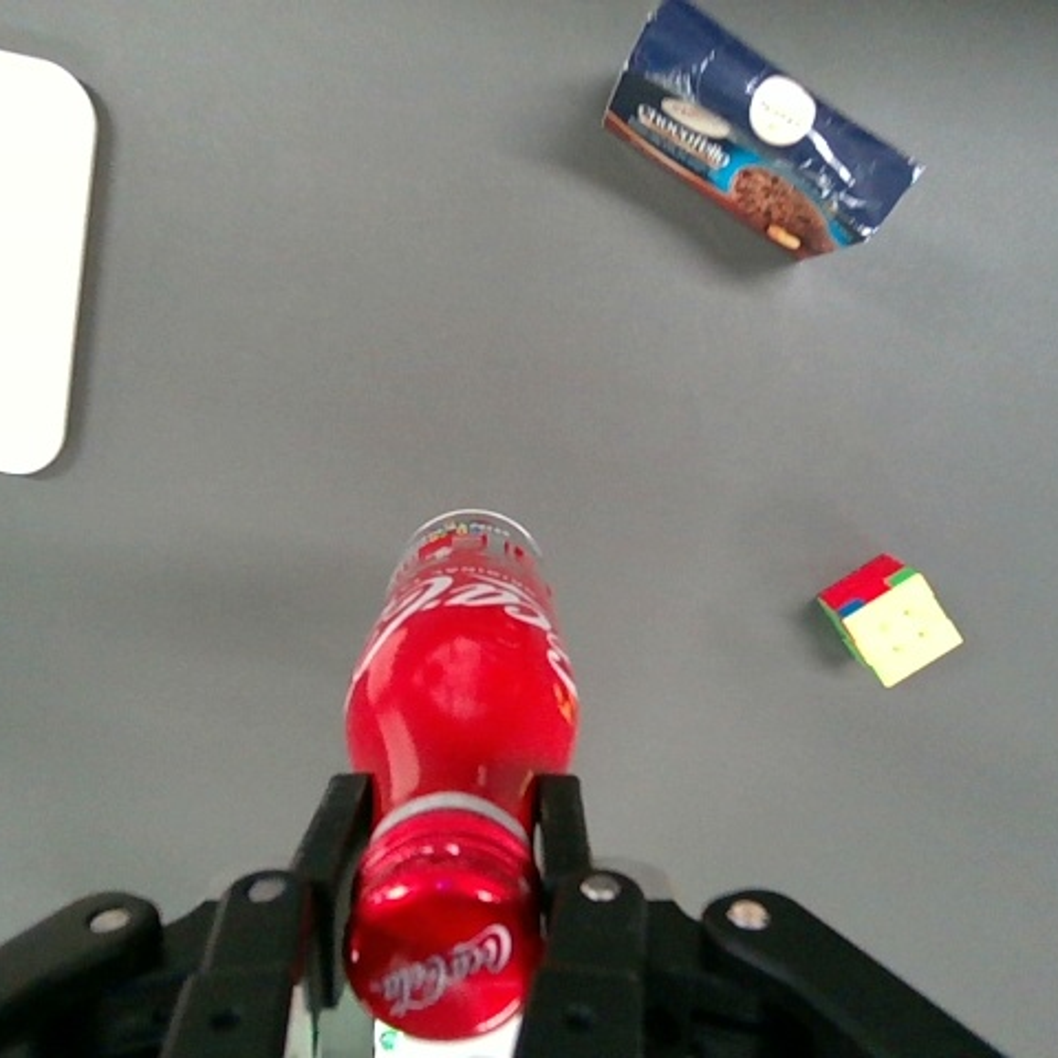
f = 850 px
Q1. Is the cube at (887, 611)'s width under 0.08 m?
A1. Yes

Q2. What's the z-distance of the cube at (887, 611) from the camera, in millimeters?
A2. 540 mm

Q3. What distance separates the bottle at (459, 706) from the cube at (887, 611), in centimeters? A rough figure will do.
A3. 46 cm

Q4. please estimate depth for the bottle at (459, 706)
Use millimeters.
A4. 163 mm

